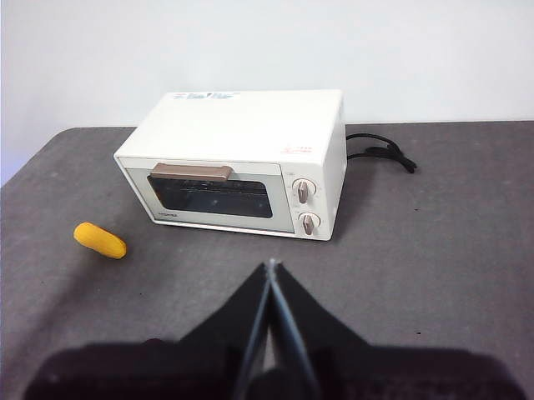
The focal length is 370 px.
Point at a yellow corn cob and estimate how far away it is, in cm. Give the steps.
Location: (89, 235)
Opposite edges: (95, 250), (105, 230)
Size in the image = √((105 − 95)² + (250 − 230)²) = 22 px
Actual size ≈ 4.2 cm
Distance = focal length × actual size ÷ size in the image = 370 × 4.2 ÷ 22 = 70.6 cm
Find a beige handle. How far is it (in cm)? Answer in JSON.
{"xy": [219, 174], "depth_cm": 57.6}
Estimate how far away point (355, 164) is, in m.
0.827
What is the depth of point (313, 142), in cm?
56.8
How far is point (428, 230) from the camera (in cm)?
66.8
